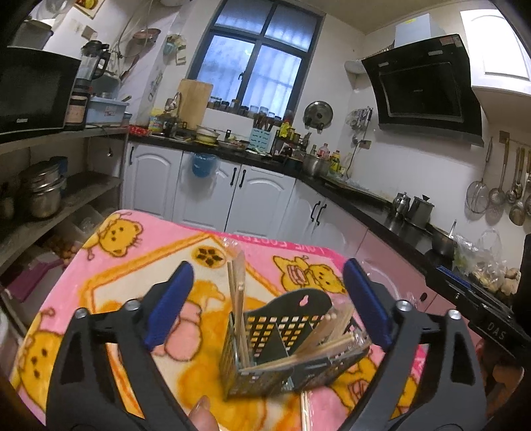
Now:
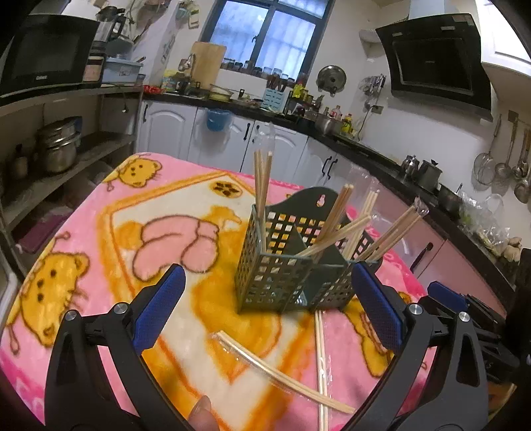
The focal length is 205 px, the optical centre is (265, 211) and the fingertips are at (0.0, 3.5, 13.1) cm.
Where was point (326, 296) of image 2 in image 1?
[312, 381]
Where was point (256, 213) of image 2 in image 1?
[233, 326]
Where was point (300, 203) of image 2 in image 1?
[281, 306]
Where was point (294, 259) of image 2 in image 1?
[274, 370]
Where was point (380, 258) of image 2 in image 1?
[366, 346]
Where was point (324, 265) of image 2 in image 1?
[306, 367]
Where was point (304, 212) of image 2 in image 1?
[286, 313]
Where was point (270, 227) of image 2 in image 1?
[250, 328]
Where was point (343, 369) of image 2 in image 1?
out of view
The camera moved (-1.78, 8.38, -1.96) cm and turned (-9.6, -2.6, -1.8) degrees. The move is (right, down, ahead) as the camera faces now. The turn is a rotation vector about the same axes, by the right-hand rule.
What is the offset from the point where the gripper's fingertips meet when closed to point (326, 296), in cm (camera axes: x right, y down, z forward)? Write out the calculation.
Match in image 1: (312, 381)
Lens distortion: too large to triangulate
Depth ≈ 25.8 cm
Right of the camera ≈ 8.5 cm
Down from the camera ≈ 11.9 cm
Offset = (right, down, depth) − fingertips = (8.5, 11.9, 25.8) − (0.0, 3.5, 13.1) = (8.5, 8.4, 12.7) cm
Between the fingers? no
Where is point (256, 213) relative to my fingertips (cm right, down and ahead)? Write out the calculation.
Match in image 1: (233, 326)
Lens distortion: too large to triangulate
Depth ≈ 22.6 cm
Right of the camera = (x − centre x) × depth ÷ focal length = (256 − 265) × 22.6 ÷ 205 = -1.0 cm
Down from the camera = (y − centre y) × depth ÷ focal length = (213 − 211) × 22.6 ÷ 205 = 0.2 cm
Offset = (right, down, depth) − fingertips = (-1.0, 0.2, 22.6) − (0.0, 3.5, 13.1) = (-1.0, -3.3, 9.5) cm
Between the fingers? no
